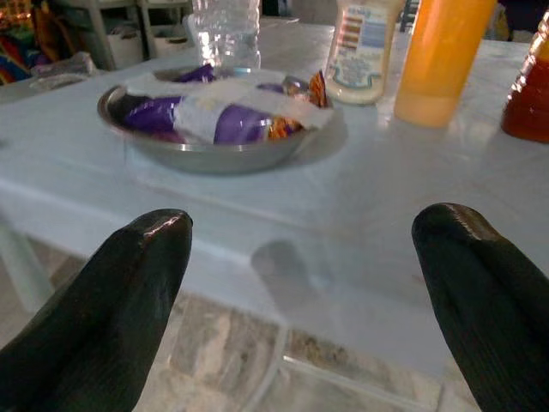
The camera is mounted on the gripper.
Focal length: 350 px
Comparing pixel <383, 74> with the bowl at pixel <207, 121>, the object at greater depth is pixel <383, 74>.
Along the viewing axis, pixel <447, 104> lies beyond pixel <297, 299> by 13.6 centimeters.
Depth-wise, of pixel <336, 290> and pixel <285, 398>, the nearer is pixel <336, 290>.
